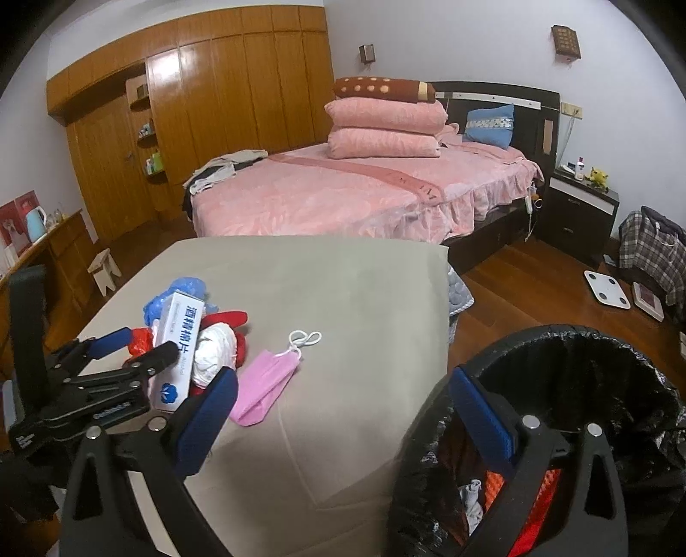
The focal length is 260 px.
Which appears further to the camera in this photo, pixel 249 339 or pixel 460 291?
pixel 460 291

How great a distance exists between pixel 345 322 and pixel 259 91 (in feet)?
10.937

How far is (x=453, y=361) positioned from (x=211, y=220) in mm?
917

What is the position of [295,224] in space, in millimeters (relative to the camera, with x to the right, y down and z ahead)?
(-120, -170, 640)

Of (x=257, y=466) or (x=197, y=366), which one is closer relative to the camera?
(x=257, y=466)

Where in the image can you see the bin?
(579, 364)

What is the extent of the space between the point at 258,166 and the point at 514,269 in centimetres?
160.5

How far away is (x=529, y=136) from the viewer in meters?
1.250

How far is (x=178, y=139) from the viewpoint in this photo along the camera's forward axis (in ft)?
6.967

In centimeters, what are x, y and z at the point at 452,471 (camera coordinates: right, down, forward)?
(7.5, 12.4, 14.0)

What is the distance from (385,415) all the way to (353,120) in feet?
4.458

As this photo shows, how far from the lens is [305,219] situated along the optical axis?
65.9 centimetres

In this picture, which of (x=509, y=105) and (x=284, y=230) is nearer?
(x=284, y=230)

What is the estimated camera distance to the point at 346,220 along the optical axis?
0.674 metres

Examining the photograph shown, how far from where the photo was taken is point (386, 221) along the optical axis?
738 millimetres

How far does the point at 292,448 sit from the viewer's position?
17.6 cm

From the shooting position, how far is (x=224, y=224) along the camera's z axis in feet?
2.273

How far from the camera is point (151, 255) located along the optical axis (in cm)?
189.5
